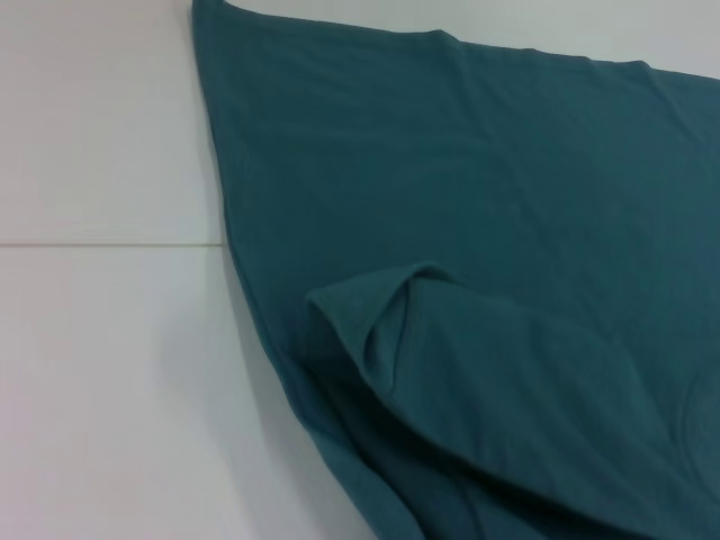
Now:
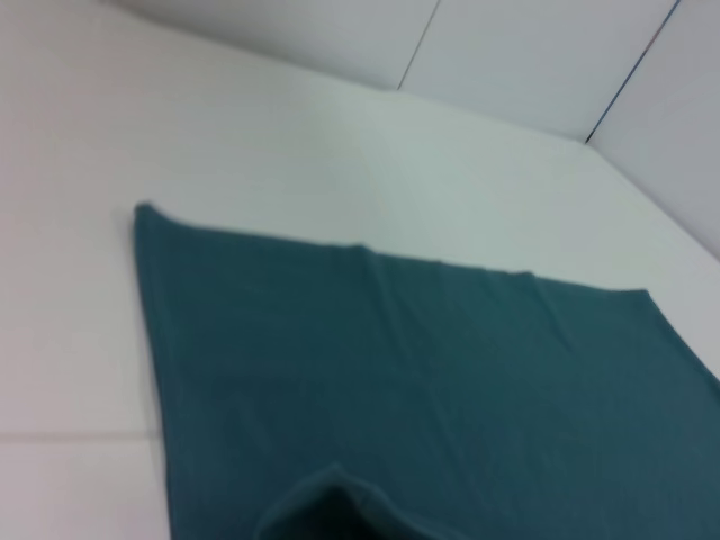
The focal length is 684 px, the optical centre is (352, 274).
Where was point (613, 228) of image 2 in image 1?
out of view
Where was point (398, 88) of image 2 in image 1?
out of view
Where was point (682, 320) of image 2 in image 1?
out of view
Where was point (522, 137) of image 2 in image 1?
out of view
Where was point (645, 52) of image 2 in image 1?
out of view
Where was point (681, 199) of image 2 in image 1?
out of view
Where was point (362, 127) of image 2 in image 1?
out of view
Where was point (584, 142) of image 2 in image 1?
out of view
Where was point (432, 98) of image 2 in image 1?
out of view
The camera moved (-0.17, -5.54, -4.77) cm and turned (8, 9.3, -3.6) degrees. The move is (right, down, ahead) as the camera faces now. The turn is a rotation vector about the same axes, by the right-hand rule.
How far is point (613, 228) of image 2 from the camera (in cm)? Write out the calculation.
Match in image 1: out of view, so can't triangulate
Estimated depth ≈ 86.2 cm
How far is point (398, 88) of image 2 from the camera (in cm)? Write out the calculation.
Match in image 1: out of view, so can't triangulate
Estimated depth ≈ 94.8 cm
